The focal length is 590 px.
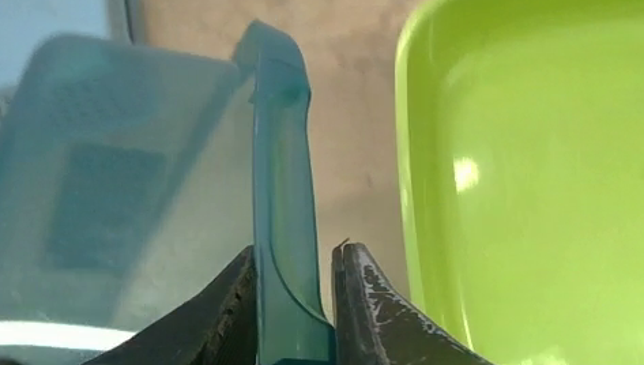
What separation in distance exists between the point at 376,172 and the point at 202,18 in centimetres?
24.0

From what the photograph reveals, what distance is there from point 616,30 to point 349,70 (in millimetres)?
239

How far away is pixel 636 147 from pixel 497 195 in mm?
100

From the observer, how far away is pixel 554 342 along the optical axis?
37.5 cm

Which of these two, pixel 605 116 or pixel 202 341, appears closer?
pixel 202 341

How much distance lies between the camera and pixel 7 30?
47.5 centimetres

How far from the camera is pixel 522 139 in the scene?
1.344 ft

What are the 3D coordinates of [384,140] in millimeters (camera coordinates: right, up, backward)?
(57, 38, -524)

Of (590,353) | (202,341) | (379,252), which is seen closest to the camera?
(202,341)

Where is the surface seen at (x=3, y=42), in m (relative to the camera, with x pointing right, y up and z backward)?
(-0.256, 0.112, -0.470)

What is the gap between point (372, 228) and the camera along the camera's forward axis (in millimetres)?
490

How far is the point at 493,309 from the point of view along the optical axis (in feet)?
1.268

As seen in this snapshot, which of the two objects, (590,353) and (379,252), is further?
(379,252)

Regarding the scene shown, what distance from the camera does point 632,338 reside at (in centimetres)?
37.1

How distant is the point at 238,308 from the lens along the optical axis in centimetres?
10.1

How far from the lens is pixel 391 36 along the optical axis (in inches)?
22.53

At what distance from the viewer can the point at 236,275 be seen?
4.69 inches

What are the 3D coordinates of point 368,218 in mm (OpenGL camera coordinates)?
(39, -30, -493)

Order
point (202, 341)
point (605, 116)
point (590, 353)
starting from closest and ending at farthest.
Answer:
point (202, 341) → point (590, 353) → point (605, 116)

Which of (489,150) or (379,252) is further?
(379,252)

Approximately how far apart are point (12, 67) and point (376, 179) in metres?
0.307

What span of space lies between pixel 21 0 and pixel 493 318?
0.449 m
